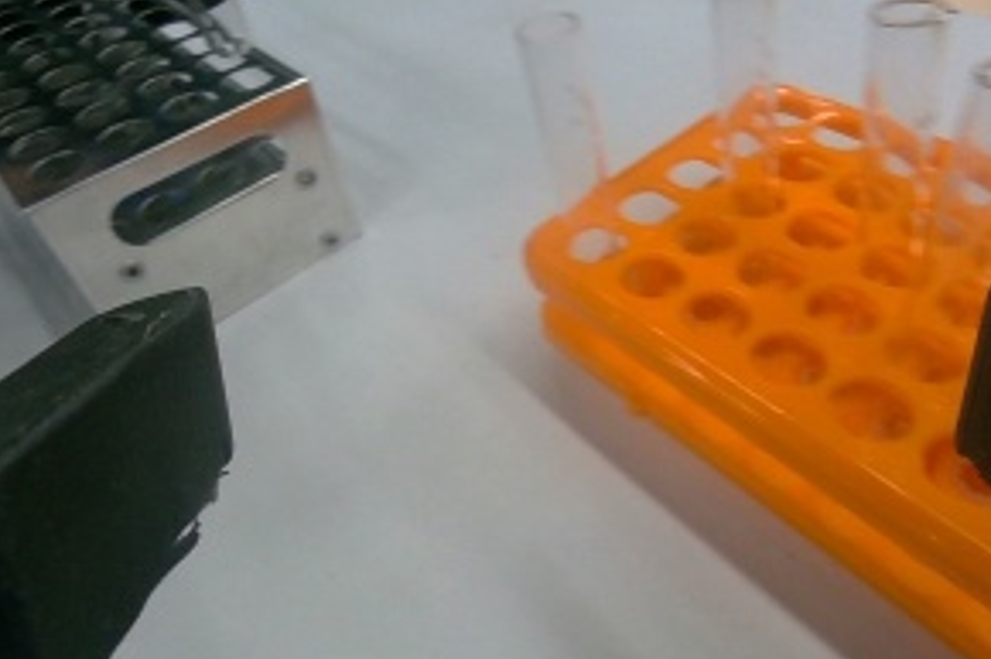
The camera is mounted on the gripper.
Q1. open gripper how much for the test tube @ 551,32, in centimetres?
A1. Approx. 1.4 cm.

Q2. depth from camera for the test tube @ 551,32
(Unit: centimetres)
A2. Approx. 17.5 cm.

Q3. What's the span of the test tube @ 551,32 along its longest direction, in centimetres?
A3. Approx. 5.0 cm.

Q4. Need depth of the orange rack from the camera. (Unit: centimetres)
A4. Approx. 19.4 cm.

